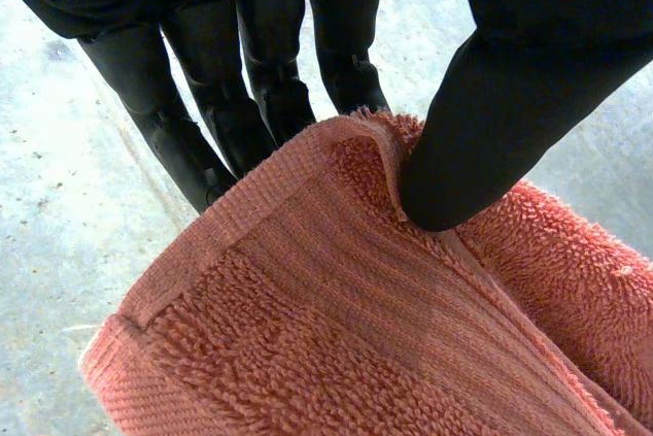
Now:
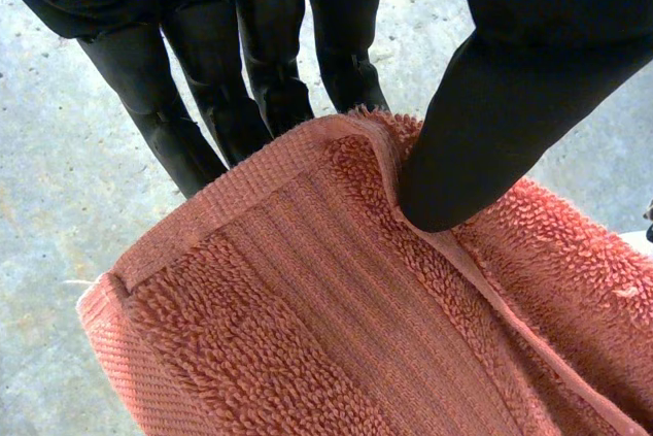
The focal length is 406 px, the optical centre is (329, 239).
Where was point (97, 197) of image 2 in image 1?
[66, 358]
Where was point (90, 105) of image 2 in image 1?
[64, 266]
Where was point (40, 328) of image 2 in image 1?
out of view
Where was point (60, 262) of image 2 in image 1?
[21, 435]
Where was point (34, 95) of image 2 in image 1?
[9, 262]
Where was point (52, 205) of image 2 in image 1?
[17, 373]
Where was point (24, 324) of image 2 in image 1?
out of view
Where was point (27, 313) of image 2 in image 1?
out of view
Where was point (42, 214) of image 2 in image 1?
[6, 384]
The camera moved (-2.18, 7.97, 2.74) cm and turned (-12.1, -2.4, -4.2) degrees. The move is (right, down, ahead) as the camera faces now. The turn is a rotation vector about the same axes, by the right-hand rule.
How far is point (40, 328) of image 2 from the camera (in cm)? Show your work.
Match in image 1: out of view, so can't triangulate
Depth by eye ≈ 54.7 cm
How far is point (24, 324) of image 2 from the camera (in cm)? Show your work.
Match in image 1: out of view, so can't triangulate
Depth by eye ≈ 54.2 cm
